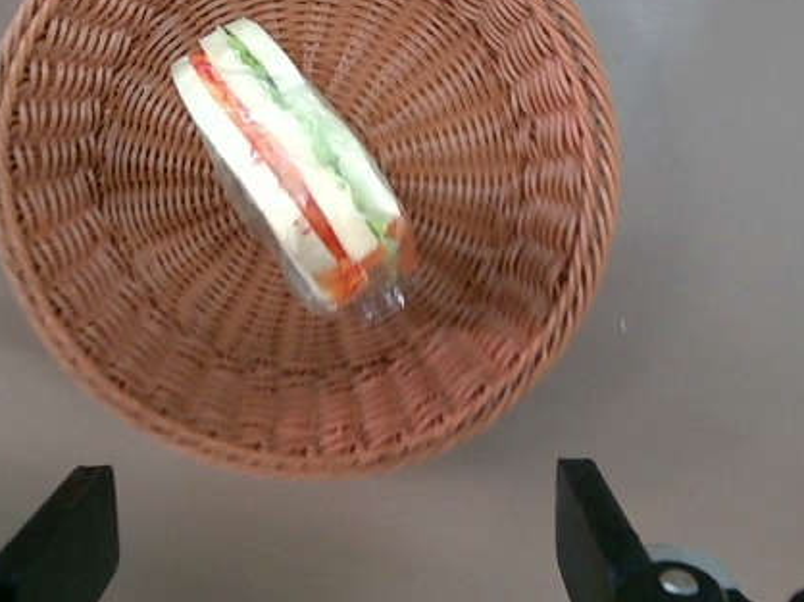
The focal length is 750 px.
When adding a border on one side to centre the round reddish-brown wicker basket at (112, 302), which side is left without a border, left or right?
right

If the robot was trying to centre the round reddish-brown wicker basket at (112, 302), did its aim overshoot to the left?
no

